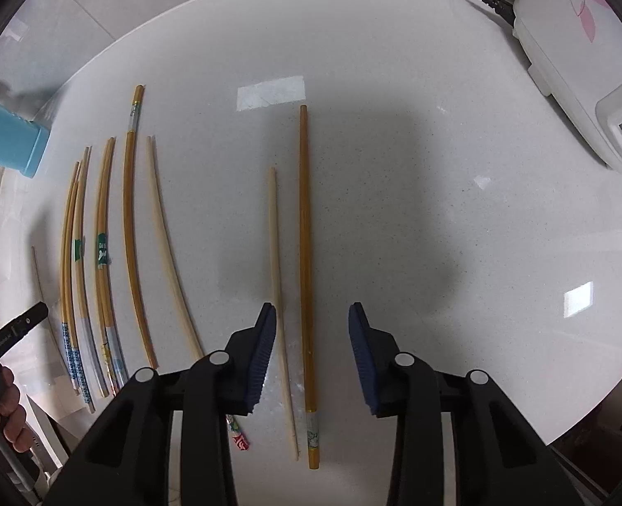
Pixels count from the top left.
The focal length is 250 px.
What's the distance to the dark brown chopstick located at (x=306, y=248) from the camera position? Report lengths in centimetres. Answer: That's 13.9 cm.
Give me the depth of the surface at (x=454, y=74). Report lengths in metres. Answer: Approximately 0.134 m.
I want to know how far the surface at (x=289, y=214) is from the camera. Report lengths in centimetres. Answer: It's about 14.1 cm away.
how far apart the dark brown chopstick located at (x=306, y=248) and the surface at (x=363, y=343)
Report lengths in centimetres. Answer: Estimated: 6.6 cm.
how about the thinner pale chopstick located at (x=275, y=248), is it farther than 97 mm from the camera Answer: Yes.
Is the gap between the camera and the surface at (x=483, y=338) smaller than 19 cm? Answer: Yes.
